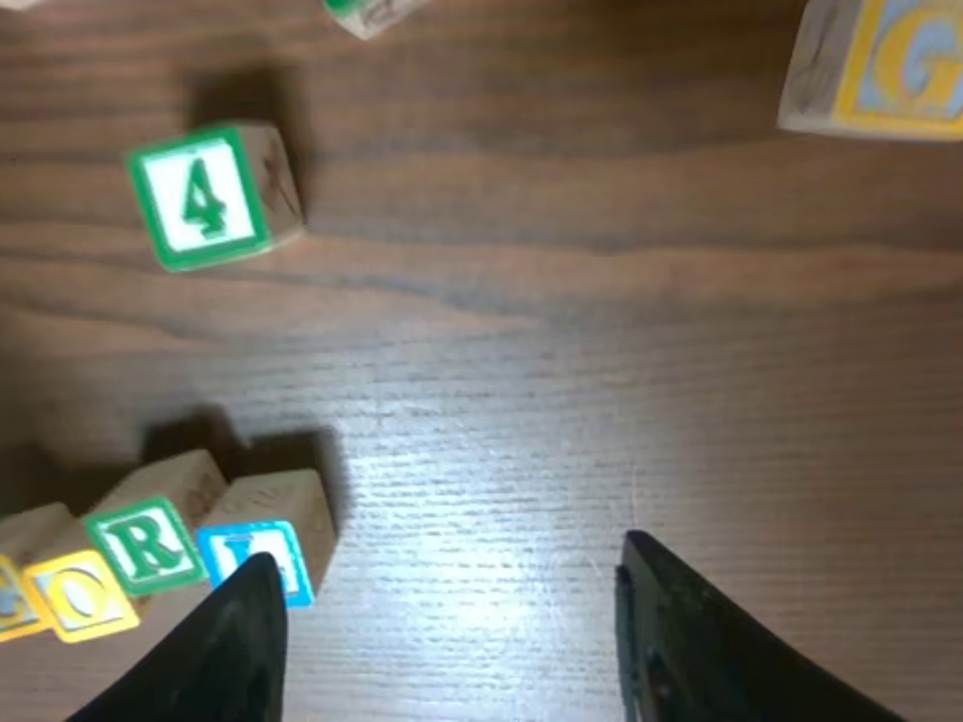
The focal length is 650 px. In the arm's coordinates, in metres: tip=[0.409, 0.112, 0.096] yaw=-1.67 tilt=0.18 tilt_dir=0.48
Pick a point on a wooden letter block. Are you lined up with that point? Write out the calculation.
Wooden letter block: at (895, 59)
Where the gripper would land: (469, 376)
Gap right in the image: about 0.088 m
Gap up in the image: about 0.083 m
Image right, in the arm's axes = (cos(yaw), sin(yaw)) = (cos(-1.67), sin(-1.67)) = (-0.099, -0.995)
Image up, in the arm's axes = (-sin(yaw), cos(yaw)) = (0.995, -0.099)
Move = gap right * image right + gap up * image up = 0.088 * (-0.099, -0.995) + 0.083 * (0.995, -0.099) = (0.074, -0.096) m
Goal = tip + move = (0.409, 0.112) + (0.074, -0.096) = (0.483, 0.016) m
Distance to move = sqrt(0.074^2 + (-0.096)^2) = 0.121 m
Lined up (within 0.02 m)? 0.121 >= 0.02, so no
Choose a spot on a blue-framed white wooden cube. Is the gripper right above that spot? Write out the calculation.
Blue-framed white wooden cube: at (227, 542)
Where the gripper would land: (469, 376)
Gap right in the image: about -0.068 m
Gap up in the image: about -0.044 m
Image right, in the arm's axes = (cos(yaw), sin(yaw)) = (cos(-1.67), sin(-1.67)) = (-0.099, -0.995)
Image up, in the arm's axes = (-sin(yaw), cos(yaw)) = (0.995, -0.099)
Move = gap right * image right + gap up * image up = -0.068 * (-0.099, -0.995) + (-0.044) * (0.995, -0.099) = (-0.037, 0.072) m
Goal = tip + move = (0.409, 0.112) + (-0.037, 0.072) = (0.372, 0.184) m
Distance to move = sqrt((-0.037)^2 + 0.072^2) = 0.081 m
Lined up (within 0.02 m)? 0.081 >= 0.02, so no
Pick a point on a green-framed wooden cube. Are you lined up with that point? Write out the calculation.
Green-framed wooden cube: at (213, 177)
Where the gripper would land: (469, 376)
Gap right in the image: about -0.060 m
Gap up in the image: about 0.058 m
Image right, in the arm's axes = (cos(yaw), sin(yaw)) = (cos(-1.67), sin(-1.67)) = (-0.099, -0.995)
Image up, in the arm's axes = (-sin(yaw), cos(yaw)) = (0.995, -0.099)
Move = gap right * image right + gap up * image up = -0.060 * (-0.099, -0.995) + 0.058 * (0.995, -0.099) = (0.064, 0.054) m
Goal = tip + move = (0.409, 0.112) + (0.064, 0.054) = (0.473, 0.166) m
Distance to move = sqrt(0.064^2 + 0.054^2) = 0.084 m
Lined up (within 0.02 m)? 0.084 >= 0.02, so no
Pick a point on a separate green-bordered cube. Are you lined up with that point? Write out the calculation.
Separate green-bordered cube: at (139, 534)
Where the gripper would land: (469, 376)
Gap right in the image: about -0.094 m
Gap up in the image: about -0.043 m
Image right, in the arm's axes = (cos(yaw), sin(yaw)) = (cos(-1.67), sin(-1.67)) = (-0.099, -0.995)
Image up, in the arm's axes = (-sin(yaw), cos(yaw)) = (0.995, -0.099)
Move = gap right * image right + gap up * image up = -0.094 * (-0.099, -0.995) + (-0.043) * (0.995, -0.099) = (-0.033, 0.098) m
Goal = tip + move = (0.409, 0.112) + (-0.033, 0.098) = (0.376, 0.210) m
Distance to move = sqrt((-0.033)^2 + 0.098^2) = 0.103 m
Lined up (within 0.02 m)? 0.103 >= 0.02, so no
